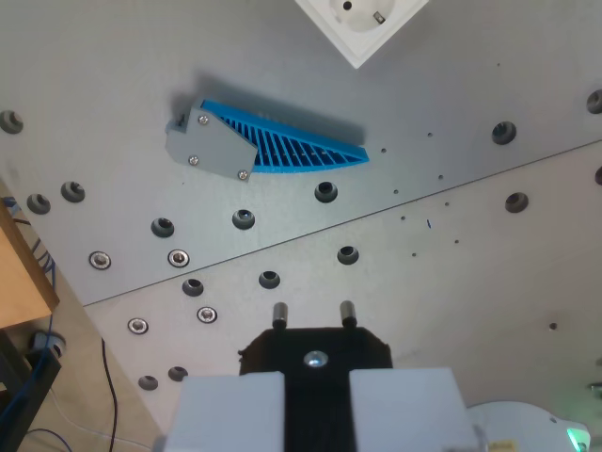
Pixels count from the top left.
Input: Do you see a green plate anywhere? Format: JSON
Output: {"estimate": false}
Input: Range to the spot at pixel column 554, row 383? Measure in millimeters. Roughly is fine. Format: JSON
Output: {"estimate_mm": 544}
